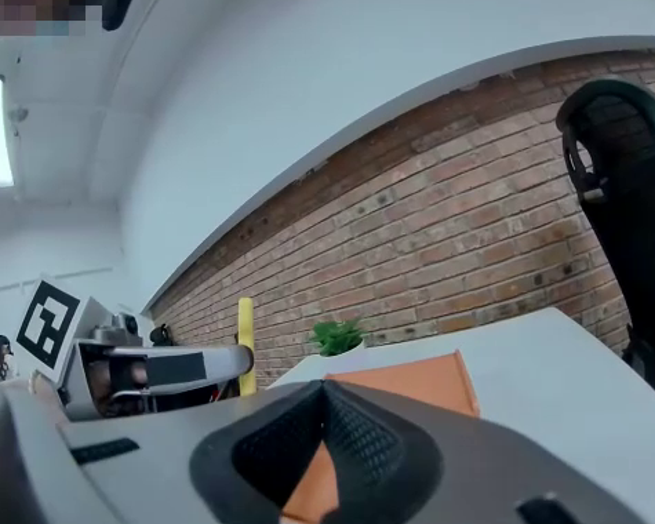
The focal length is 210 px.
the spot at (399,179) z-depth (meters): 0.69
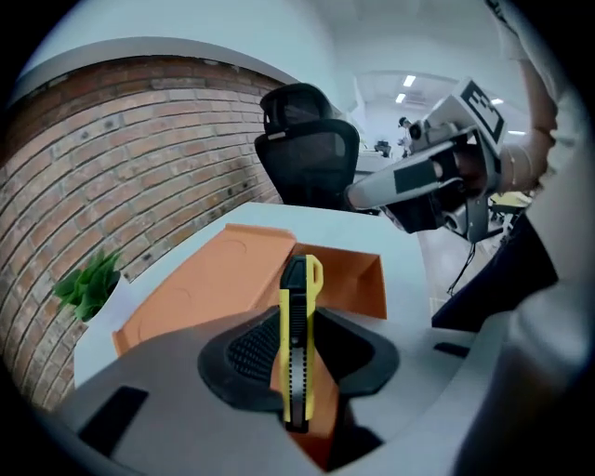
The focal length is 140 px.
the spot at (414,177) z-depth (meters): 0.09
